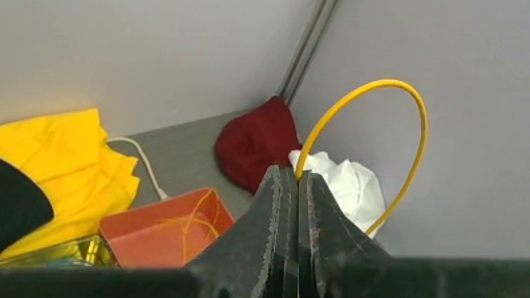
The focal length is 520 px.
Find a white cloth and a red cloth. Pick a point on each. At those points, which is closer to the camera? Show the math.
White cloth: at (355, 186), depth ≈ 86.7 cm
Red cloth: at (258, 140), depth ≈ 96.6 cm
Comparison: 86.7 < 96.6
Closer to the camera: white cloth
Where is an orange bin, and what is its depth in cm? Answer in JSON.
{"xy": [164, 233], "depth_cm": 77.7}
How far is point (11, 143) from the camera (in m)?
0.69
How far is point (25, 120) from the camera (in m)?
0.73
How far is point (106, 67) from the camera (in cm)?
76.4
